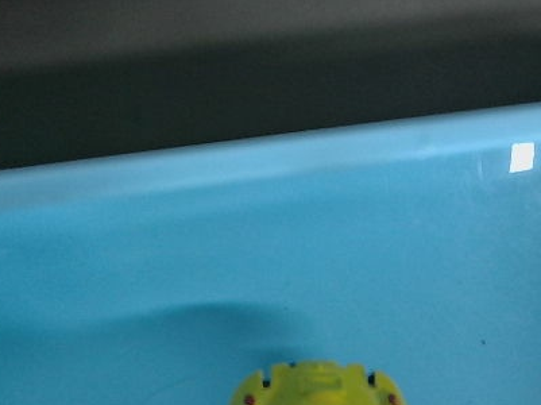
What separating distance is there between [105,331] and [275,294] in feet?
0.171

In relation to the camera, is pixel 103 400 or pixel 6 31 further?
pixel 103 400

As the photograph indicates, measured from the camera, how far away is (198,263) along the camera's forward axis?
0.183 metres

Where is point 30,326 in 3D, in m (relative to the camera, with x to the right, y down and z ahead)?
(-0.072, 0.037, 0.185)

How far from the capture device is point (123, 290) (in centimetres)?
18.4

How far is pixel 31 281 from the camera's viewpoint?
18.2cm

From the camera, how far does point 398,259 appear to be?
0.185 m

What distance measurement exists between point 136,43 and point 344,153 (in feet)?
0.214

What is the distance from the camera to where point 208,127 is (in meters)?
0.177

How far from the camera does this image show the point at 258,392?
0.138m

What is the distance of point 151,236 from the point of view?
0.181 m

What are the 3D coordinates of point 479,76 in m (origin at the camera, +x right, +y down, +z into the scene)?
(0.059, -0.035, 0.176)

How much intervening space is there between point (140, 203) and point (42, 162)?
0.030 m

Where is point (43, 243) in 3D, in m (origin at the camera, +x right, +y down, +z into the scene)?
(-0.066, 0.012, 0.180)

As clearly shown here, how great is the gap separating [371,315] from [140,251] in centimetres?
7.1

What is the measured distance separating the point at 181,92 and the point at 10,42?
48 mm

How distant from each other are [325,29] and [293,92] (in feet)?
0.063

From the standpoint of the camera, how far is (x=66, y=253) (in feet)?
0.595

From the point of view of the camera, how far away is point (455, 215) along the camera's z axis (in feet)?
0.600
